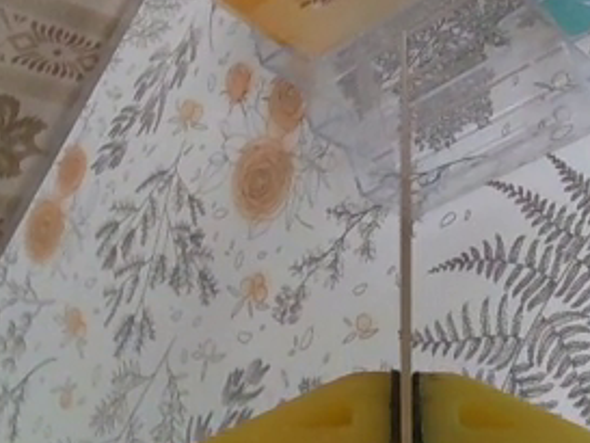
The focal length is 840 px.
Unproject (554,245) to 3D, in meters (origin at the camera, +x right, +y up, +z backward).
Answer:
(0.097, -0.009, -0.311)

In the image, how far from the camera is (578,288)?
11.93 inches

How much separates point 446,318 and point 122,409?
20.3 cm

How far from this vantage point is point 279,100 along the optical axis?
0.416m

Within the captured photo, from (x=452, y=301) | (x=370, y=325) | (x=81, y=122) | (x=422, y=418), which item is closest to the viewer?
(x=422, y=418)

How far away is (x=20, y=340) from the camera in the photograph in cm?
53.7

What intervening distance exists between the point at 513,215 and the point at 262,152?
14.3 centimetres

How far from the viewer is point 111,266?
1.599 feet

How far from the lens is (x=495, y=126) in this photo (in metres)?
0.332

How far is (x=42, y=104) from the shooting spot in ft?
1.836

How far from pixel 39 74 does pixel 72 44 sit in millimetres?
28

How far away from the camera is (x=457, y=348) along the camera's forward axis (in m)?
0.335

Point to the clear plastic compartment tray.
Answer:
[543, 119]

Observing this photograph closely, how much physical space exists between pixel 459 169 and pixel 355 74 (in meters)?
0.073

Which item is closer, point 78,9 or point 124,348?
point 124,348

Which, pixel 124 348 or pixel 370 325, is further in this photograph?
pixel 124 348

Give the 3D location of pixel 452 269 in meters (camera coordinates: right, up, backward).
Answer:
(0.064, -0.019, -0.340)

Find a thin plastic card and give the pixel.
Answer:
(405, 217)

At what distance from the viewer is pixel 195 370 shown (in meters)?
0.432
